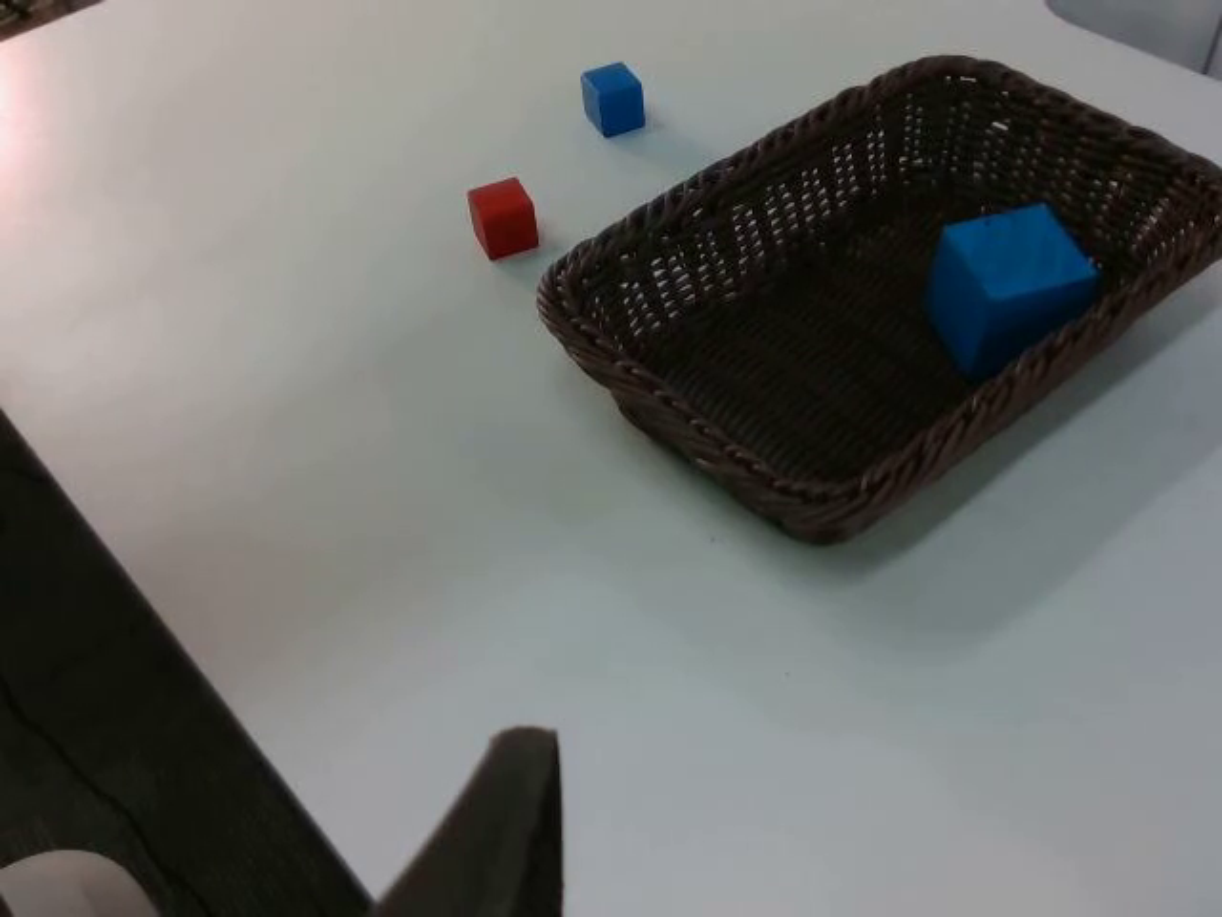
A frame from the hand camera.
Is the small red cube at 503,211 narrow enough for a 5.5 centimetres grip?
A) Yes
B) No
A
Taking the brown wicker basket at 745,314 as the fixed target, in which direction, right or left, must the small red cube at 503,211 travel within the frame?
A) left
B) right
B
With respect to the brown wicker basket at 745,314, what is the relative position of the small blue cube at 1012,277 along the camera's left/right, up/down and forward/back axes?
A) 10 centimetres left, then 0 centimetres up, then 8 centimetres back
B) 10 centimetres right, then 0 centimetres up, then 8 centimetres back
B
